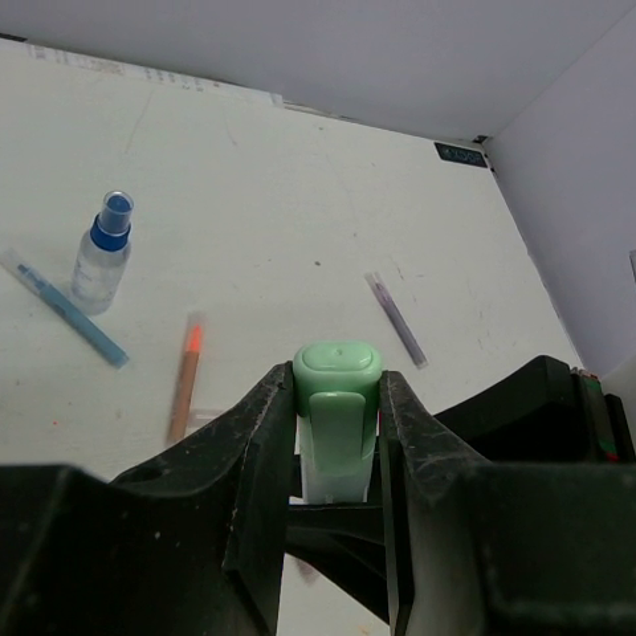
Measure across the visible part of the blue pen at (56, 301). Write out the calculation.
True size ~ 12.1 cm
Endpoints: (3, 253), (124, 362)
Size in pixels = sqrt((124 - 3)**2 + (362 - 253)**2) = 163 px
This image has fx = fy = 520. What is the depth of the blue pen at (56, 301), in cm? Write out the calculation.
Distance from the camera = focal length * true size / size in pixels = 520 * 12.1 / 163 = 38.6 cm
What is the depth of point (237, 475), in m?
0.076
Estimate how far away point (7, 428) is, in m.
0.346
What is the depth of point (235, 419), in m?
0.103
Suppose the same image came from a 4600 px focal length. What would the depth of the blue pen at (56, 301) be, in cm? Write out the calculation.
Distance from the camera = focal length * true size / size in pixels = 4600 * 12.1 / 163 = 341.5 cm
